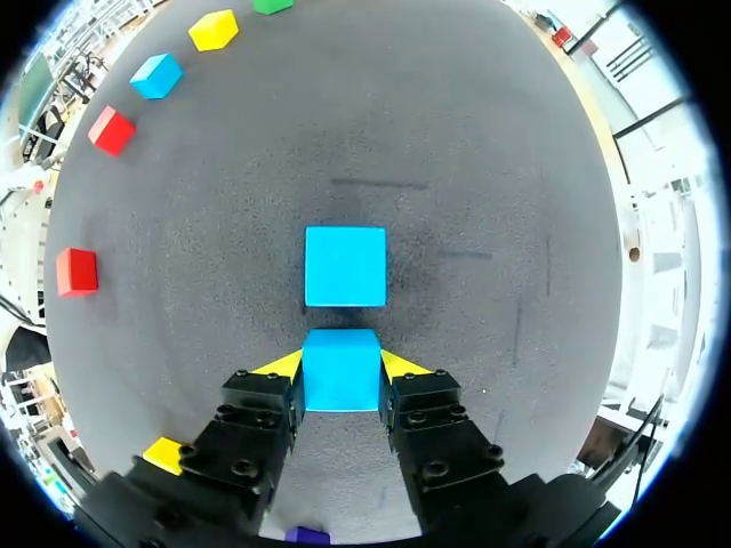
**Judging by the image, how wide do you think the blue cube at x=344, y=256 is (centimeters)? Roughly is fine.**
3 cm wide.

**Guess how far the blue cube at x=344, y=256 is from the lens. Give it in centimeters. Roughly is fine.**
I'd estimate 9 cm.

